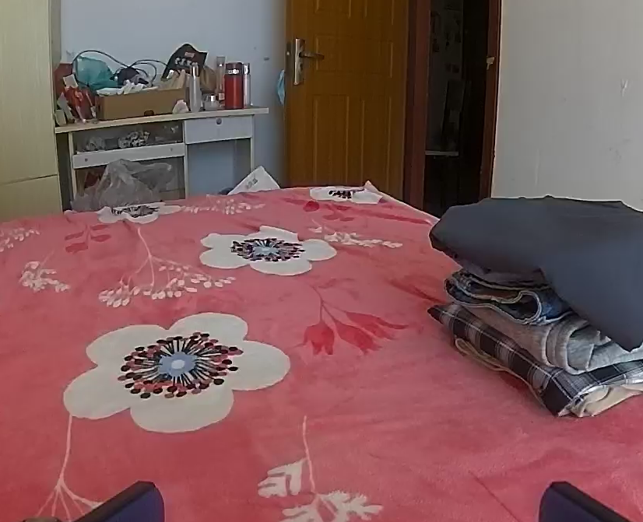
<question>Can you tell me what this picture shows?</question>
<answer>It shows a bedroom with a pile of folded clothes on a bed with a flowered cover, and a cluttered desk and a wooden door behind it.</answer>
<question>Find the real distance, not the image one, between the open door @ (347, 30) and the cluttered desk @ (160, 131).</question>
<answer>0.951 m</answer>
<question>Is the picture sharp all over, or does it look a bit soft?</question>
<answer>It looks a little soft, with fine details smudged, especially in the background.</answer>
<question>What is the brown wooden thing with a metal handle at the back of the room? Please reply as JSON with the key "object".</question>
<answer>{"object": "door"}</answer>
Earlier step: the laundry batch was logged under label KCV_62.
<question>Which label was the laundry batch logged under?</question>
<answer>KCV_62</answer>
